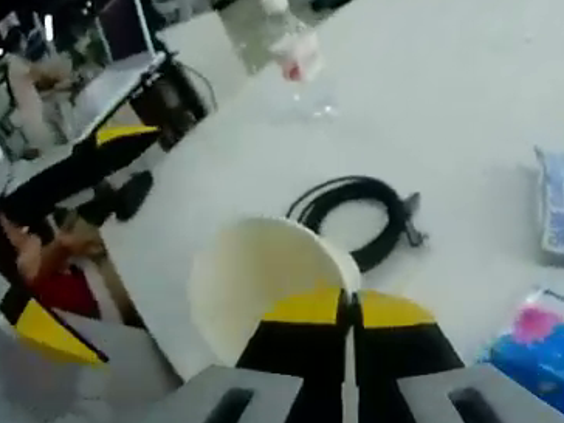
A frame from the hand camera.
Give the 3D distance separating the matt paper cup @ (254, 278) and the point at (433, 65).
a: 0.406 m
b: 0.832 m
a
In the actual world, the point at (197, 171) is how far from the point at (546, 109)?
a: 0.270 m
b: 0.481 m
b
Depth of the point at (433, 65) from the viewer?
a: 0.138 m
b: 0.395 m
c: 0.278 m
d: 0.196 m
b
